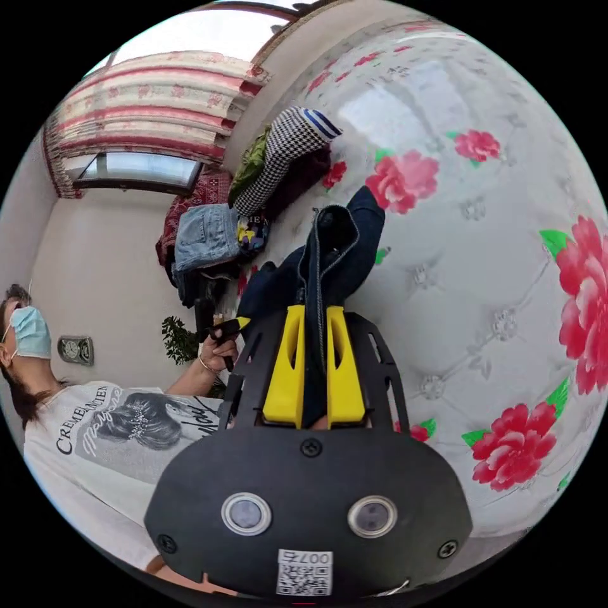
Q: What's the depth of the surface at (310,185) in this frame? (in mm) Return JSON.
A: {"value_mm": 477}
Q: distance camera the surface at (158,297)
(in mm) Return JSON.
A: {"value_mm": 1657}
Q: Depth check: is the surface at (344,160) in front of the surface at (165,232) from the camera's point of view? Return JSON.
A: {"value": true}
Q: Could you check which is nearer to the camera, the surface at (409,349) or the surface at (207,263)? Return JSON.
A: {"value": "surface at (409,349)"}
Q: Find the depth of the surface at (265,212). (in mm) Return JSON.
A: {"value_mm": 642}
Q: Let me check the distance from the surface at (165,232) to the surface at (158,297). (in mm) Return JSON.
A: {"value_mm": 751}
